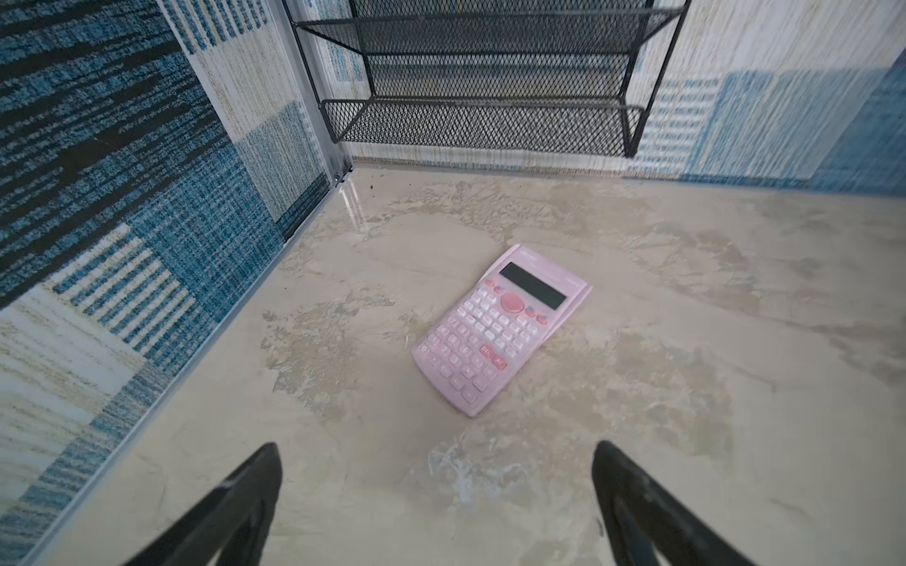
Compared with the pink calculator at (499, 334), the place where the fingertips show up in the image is lower.
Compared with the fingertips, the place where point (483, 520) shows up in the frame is lower.
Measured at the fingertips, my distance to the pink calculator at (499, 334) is 17.2 centimetres.
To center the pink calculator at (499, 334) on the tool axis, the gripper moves 5.0 centimetres to the right and 7.0 centimetres down.
